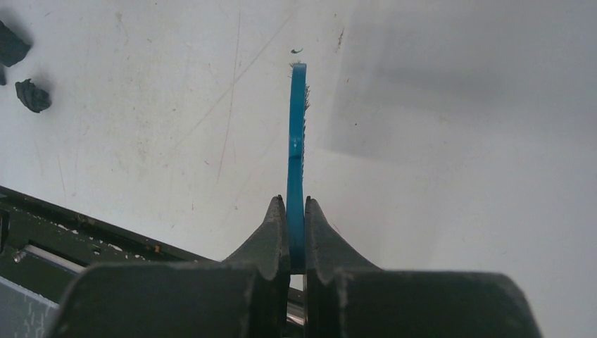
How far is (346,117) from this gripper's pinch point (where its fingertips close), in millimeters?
176

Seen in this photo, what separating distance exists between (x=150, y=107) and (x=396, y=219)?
1.032 feet

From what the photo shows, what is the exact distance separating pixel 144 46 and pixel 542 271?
48.1 centimetres

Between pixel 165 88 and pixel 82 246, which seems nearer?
pixel 165 88

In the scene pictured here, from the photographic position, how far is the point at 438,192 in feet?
0.936

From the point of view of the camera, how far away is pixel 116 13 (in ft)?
1.229

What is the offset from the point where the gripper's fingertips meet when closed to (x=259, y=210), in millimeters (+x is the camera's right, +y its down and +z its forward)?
(-45, 30, 192)

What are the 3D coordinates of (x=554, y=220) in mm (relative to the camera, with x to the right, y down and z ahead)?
(220, 45, 260)

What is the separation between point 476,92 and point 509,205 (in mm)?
105

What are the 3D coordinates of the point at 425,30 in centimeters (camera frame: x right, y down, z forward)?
(11.4, -12.7, 27.7)

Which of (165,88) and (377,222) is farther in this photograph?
(165,88)

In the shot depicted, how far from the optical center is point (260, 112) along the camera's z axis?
0.331 m

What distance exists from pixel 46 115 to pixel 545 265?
618 mm

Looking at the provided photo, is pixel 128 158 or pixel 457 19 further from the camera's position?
pixel 128 158

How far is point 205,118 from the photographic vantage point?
351 millimetres

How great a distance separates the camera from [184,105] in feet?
1.173

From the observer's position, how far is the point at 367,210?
306mm

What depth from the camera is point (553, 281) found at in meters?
0.264

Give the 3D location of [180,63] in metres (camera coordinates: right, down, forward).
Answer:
(-0.141, -0.124, 0.354)

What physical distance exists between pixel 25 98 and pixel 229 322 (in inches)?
20.54

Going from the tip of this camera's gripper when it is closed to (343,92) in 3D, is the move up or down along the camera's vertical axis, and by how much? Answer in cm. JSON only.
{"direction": "up", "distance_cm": 9.3}

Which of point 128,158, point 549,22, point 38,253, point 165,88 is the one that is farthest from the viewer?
point 38,253

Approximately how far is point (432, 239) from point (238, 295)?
0.971 feet

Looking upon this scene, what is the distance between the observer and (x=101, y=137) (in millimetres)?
398

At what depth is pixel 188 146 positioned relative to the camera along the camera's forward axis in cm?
36.1

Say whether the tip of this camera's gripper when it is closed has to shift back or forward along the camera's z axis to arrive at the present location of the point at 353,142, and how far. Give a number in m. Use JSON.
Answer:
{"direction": "forward", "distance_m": 0.155}

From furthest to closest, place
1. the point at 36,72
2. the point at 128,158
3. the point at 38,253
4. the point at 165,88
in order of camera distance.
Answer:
1. the point at 38,253
2. the point at 36,72
3. the point at 128,158
4. the point at 165,88
